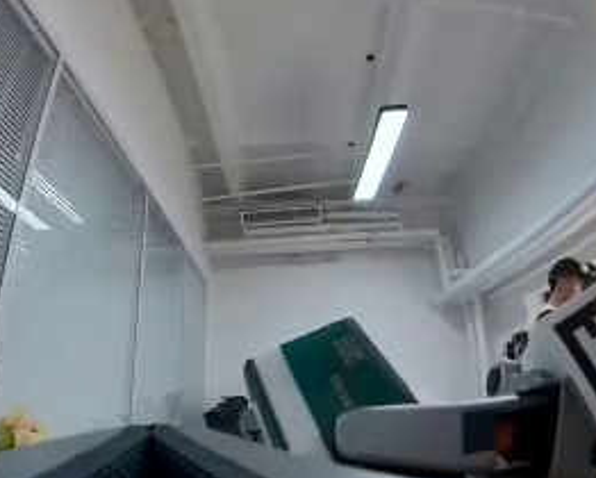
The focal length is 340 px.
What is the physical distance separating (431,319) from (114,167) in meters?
3.797

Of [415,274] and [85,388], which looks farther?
[415,274]

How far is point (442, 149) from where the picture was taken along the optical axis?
3.554 m

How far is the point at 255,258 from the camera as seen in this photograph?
13.848 feet

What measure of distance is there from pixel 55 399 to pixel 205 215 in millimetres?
3268

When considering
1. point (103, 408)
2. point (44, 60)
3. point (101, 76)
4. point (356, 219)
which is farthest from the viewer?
point (356, 219)

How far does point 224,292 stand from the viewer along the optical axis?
3.954m

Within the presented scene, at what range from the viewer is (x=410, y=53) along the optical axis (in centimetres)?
233.5

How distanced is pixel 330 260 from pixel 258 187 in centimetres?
123.1

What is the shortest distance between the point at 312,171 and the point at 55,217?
121.81 inches

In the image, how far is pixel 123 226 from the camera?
1.562 m

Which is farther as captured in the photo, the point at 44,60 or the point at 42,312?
the point at 44,60

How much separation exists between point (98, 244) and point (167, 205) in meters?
1.113

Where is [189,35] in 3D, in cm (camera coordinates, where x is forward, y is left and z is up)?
(200.1, 59.6, 133.7)

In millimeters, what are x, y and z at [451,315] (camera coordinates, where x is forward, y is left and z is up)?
(4154, -1813, -838)

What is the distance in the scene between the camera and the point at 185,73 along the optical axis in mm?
2471

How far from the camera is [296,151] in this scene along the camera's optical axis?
11.492ft

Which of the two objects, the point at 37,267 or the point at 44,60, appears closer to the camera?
the point at 37,267

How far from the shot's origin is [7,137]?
0.744 m

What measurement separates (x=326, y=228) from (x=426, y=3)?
7.759 ft

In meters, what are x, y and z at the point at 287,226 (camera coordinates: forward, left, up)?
(3.789, 0.104, 0.134)

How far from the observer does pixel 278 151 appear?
3468 millimetres

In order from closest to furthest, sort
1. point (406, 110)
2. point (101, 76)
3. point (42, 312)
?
point (42, 312), point (101, 76), point (406, 110)
